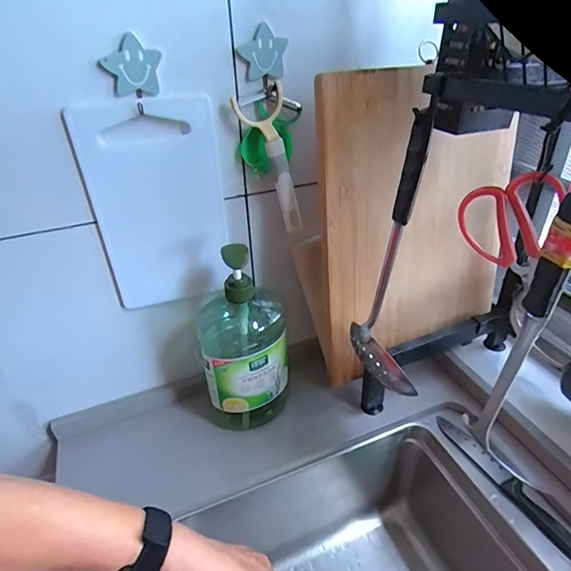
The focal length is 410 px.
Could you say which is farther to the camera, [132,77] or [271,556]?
[271,556]

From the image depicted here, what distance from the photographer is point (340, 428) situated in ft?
1.922

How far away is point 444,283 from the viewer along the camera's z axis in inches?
24.14

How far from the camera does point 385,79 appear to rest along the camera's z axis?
0.460 meters

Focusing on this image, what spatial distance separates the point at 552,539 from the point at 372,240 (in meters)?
0.406

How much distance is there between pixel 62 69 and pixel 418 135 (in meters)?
0.344

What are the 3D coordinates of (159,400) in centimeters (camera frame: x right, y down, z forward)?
(-19.2, 17.6, 62.9)

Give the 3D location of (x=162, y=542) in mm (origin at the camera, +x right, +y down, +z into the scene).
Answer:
(-98, 204, 328)

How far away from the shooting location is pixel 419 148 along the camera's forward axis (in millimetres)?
376

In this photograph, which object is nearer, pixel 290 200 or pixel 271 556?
pixel 290 200

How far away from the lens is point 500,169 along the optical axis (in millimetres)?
563

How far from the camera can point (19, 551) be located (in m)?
0.285

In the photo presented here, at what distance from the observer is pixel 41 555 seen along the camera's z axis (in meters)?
0.293

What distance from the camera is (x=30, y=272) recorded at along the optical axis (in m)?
0.500

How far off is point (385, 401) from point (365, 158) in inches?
14.13

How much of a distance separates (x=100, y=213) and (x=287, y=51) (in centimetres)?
28.0

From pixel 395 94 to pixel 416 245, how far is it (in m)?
0.194

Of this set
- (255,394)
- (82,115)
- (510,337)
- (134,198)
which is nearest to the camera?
(82,115)

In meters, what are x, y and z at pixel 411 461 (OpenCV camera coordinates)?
(0.205, 0.287, 0.671)

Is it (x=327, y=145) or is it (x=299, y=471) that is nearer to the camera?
(x=327, y=145)

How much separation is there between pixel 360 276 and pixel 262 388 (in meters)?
0.201

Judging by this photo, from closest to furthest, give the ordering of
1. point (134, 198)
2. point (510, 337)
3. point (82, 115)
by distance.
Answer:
point (82, 115) → point (134, 198) → point (510, 337)

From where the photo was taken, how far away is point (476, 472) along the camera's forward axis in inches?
21.57
